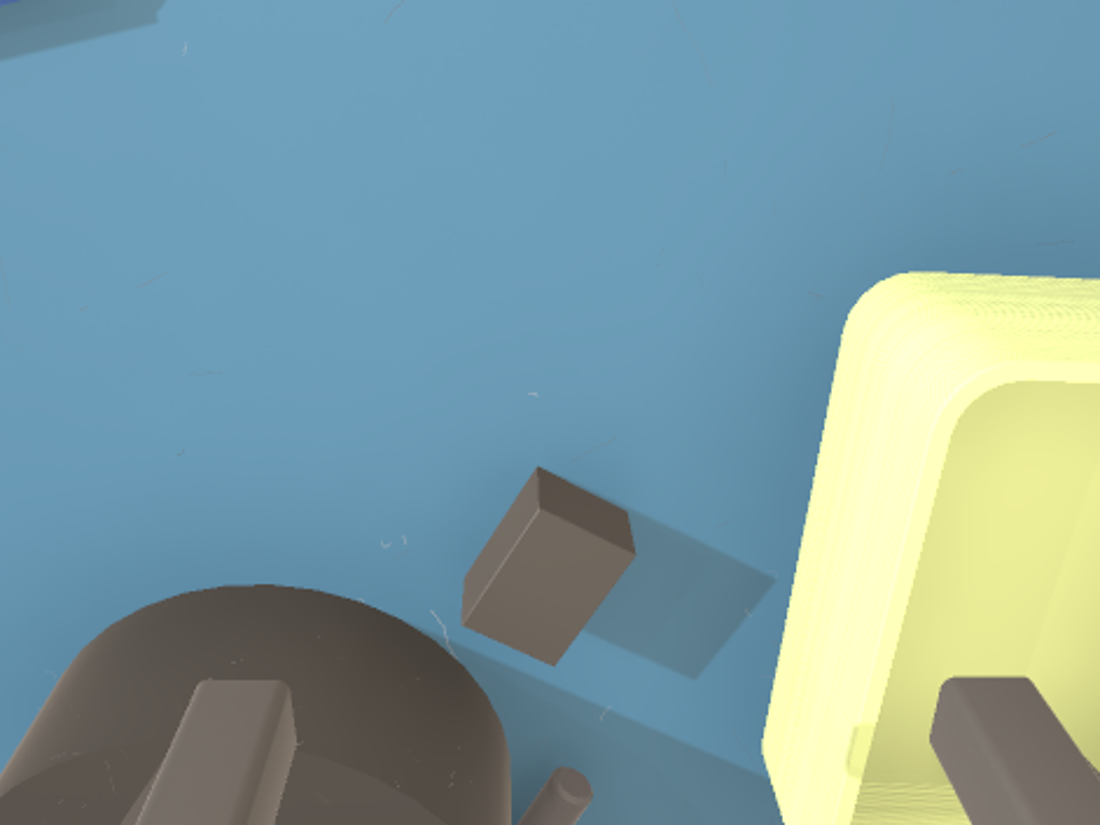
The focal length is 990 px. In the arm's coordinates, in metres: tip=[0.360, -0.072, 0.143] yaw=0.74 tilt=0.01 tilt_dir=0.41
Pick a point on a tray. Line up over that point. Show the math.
Tray: at (1042, 550)
Spot straight below the gripper: (572, 393)
Error right in the picture ≈ 0.105 m
Error up in the picture ≈ -0.038 m
Picture right, in the arm's axes = (cos(yaw), sin(yaw)) = (cos(0.74), sin(0.74)) = (0.738, 0.674)
Picture up, in the arm's axes = (-sin(yaw), cos(yaw)) = (-0.674, 0.738)
Move = error right × picture right + error up × picture up = 0.105 × (0.738, 0.674) + (-0.038) × (-0.674, 0.738) = (0.103, 0.043) m
Goal = tip + move = (0.360, -0.072) + (0.103, 0.043) = (0.463, -0.029) m
Distance to move = √(0.103² + 0.043²) = 0.112 m
Lined up before the move (within 0.02 m)? 0.112 ≥ 0.02, so no
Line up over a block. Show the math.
Block: at (547, 566)
Spot straight below the gripper: (572, 393)
Error right in the picture ≈ -0.005 m
Error up in the picture ≈ -0.031 m
Picture right, in the arm's axes = (cos(yaw), sin(yaw)) = (cos(0.74), sin(0.74)) = (0.738, 0.674)
Picture up, in the arm's axes = (-sin(yaw), cos(yaw)) = (-0.674, 0.738)
Move = error right × picture right + error up × picture up = -0.005 × (0.738, 0.674) + (-0.031) × (-0.674, 0.738) = (0.017, -0.026) m
Goal = tip + move = (0.360, -0.072) + (0.017, -0.026) = (0.377, -0.098) m
Distance to move = √(0.017² + (-0.026)²) = 0.031 m
Lined up before the move (within 0.02 m)? 0.031 ≥ 0.02, so no
